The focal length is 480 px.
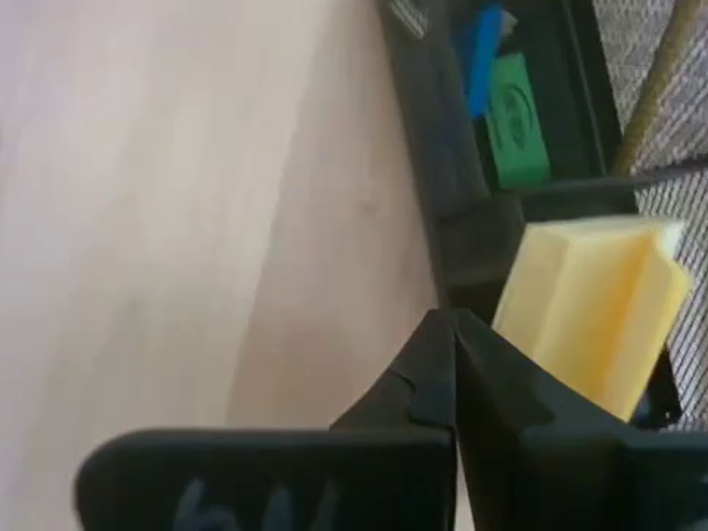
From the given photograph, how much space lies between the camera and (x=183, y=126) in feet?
0.494

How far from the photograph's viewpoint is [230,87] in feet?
0.513

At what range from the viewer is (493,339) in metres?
0.086

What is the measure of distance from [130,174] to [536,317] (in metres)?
0.119

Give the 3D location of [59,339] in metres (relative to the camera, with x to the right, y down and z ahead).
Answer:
(-0.077, 0.020, 0.134)

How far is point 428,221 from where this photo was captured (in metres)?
0.171

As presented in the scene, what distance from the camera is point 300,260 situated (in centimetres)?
15.7

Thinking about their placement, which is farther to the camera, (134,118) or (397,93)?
(397,93)

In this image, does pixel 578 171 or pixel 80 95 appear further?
pixel 578 171

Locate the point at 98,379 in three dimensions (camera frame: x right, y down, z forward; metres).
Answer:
(-0.068, 0.031, 0.136)

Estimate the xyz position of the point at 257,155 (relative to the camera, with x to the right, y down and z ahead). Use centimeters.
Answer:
(-3.0, -3.5, 15.7)

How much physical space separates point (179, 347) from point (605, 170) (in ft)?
0.534

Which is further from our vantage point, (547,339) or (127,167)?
(127,167)

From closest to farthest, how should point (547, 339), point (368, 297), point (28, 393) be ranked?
point (547, 339)
point (28, 393)
point (368, 297)

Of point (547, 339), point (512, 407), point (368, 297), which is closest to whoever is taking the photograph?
point (512, 407)

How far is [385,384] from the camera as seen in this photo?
0.071 m

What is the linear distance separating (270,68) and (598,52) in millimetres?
127

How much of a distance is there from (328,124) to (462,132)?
0.151 feet

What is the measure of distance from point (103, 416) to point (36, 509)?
2.5 cm

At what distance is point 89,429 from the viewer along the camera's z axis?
134mm

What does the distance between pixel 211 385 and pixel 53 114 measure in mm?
87

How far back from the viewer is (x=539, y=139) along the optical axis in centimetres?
17.5

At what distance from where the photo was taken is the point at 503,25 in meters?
0.173
